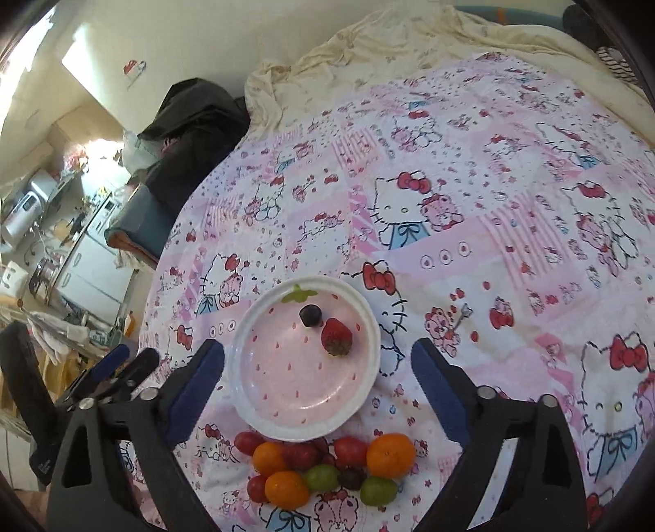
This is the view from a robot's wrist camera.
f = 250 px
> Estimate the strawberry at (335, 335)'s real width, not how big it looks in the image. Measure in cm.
approx. 3.4 cm
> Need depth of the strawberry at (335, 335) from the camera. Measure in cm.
approx. 25.7 cm
